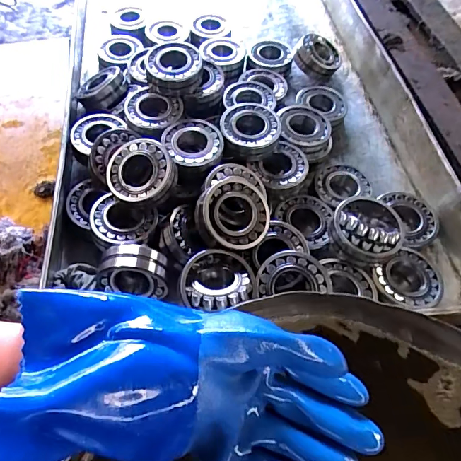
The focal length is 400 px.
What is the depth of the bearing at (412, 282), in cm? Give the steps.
Edges: (398, 251), (435, 306)
Actual span: about 10.9 cm
Span in pixels = sqrt((435 - 398)^2 + (306 - 251)^2) = 66 px
Distance = focal length * actual span / span in pixels = 400 * 10.9 / 66 = 66.1 cm
